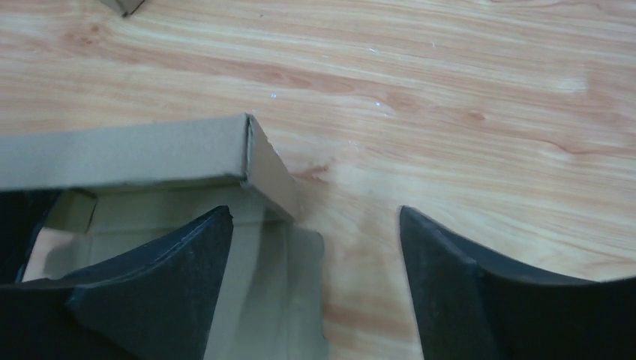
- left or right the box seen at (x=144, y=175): Left
